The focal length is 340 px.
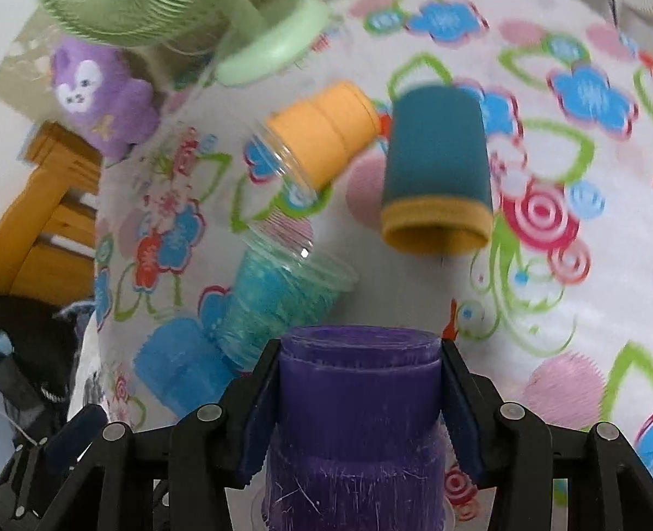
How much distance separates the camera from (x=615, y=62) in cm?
18.0

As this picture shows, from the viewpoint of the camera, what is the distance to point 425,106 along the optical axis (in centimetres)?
18.8

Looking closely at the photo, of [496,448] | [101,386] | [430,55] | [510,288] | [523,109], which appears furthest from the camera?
[101,386]

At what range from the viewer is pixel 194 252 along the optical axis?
308 mm

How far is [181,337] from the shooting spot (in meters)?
0.222

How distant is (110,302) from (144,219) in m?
0.112

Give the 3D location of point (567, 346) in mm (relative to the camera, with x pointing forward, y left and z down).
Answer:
(162, -146, 51)

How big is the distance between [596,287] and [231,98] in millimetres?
411

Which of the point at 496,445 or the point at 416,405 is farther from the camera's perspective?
the point at 416,405

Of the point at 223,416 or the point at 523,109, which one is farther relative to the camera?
the point at 523,109

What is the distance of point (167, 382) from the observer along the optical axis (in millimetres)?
205

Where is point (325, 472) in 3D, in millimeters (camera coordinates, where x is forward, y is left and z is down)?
(79, 1, 56)

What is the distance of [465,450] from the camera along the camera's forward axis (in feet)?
0.226

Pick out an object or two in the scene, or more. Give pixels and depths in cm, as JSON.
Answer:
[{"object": "purple cup", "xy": [356, 440], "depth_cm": 8.0}]

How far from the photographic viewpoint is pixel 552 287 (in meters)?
0.175

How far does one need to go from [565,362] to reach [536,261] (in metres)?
0.068

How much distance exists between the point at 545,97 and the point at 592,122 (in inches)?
1.75

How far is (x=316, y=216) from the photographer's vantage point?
0.260m
